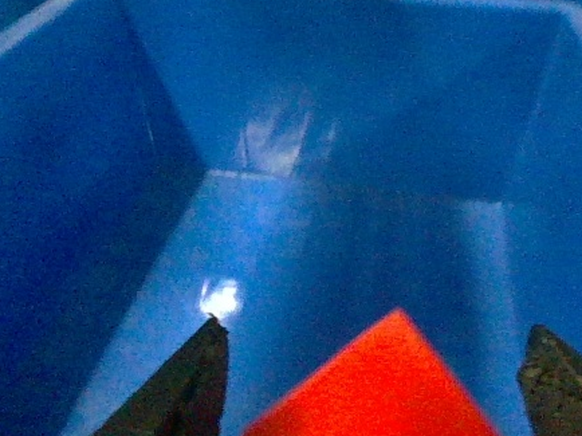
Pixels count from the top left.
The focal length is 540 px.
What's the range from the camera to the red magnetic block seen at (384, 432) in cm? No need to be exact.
10

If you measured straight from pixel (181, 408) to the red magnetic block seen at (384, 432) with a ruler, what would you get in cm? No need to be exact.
4

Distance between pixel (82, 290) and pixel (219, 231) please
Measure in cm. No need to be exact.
11

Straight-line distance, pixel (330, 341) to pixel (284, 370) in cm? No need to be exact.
4

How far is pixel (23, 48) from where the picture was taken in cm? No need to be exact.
32

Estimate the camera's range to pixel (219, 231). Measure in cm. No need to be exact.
44

